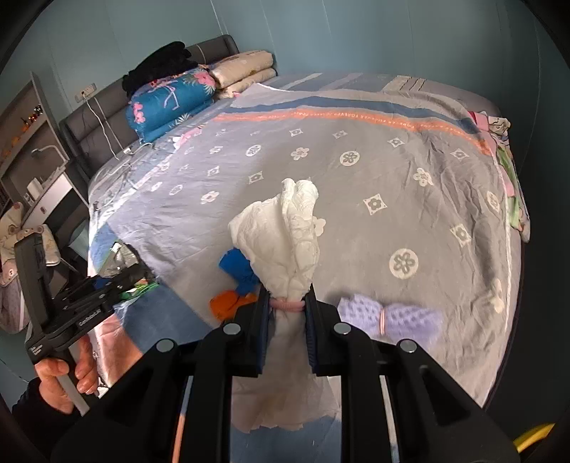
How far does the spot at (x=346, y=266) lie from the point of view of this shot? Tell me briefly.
It's roughly 12 in from the lens.
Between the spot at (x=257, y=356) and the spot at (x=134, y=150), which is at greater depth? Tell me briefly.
The spot at (x=134, y=150) is farther.
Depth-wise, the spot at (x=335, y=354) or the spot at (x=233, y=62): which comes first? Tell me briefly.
That's the spot at (x=335, y=354).
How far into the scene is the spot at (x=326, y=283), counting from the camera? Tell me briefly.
I'd say 11 in.
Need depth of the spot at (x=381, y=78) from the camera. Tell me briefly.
Somewhere near 39 in.
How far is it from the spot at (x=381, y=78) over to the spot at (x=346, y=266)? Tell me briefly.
About 50 in.
